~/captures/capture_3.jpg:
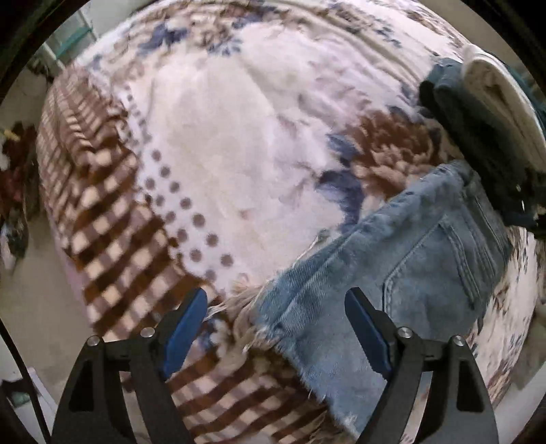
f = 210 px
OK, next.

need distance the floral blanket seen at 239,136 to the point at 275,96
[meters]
Straight-line distance, the floral blanket seen at 239,136 to the point at 275,96: 0.064 metres.

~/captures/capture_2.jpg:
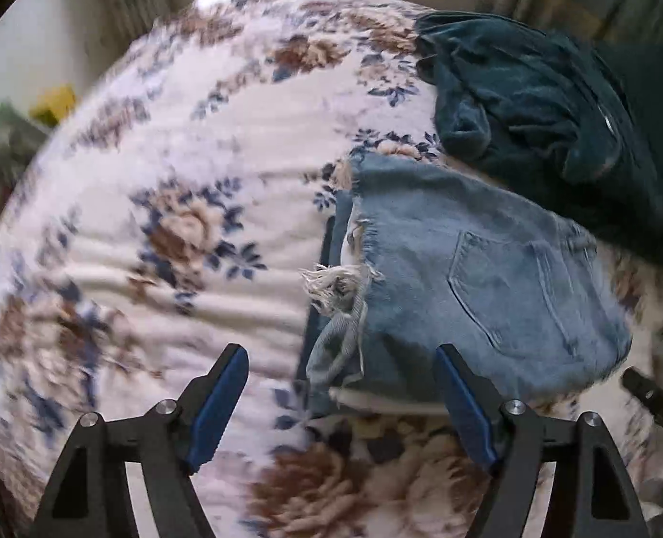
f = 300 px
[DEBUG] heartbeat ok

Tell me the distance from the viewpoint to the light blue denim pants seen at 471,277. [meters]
The z-distance from the camera to the light blue denim pants seen at 471,277 is 0.225 metres.

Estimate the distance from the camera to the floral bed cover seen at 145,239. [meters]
Seen from the camera, the floral bed cover seen at 145,239 lies at a depth of 0.373 metres.

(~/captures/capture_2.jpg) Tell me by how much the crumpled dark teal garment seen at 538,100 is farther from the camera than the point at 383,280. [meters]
The extra depth of the crumpled dark teal garment seen at 538,100 over the point at 383,280 is 0.207 metres.

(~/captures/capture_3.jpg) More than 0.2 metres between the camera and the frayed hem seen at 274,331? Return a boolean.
false

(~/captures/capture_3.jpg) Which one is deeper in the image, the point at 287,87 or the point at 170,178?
Seen from the camera, of the point at 170,178 and the point at 287,87 the further one is the point at 287,87.

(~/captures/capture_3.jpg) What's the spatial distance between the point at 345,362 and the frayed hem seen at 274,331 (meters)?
A straight line from the point at 345,362 to the frayed hem seen at 274,331 would be 0.072 metres long.

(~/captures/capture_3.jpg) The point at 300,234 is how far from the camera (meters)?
Seen from the camera, the point at 300,234 lies at a depth of 0.173 metres.

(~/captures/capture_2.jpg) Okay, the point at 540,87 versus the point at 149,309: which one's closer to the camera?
Comparing the point at 540,87 and the point at 149,309, the smaller distance from the camera belongs to the point at 149,309.

